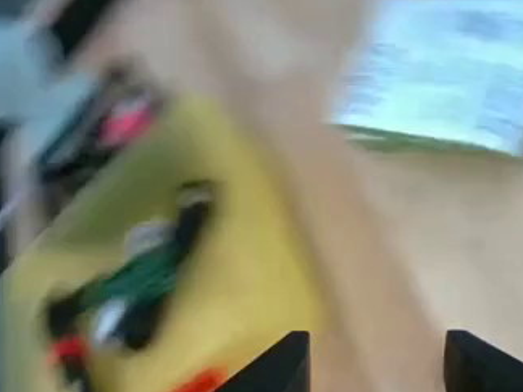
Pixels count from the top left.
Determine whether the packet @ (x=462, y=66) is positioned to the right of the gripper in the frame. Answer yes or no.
yes
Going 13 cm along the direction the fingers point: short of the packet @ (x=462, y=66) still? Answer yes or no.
yes
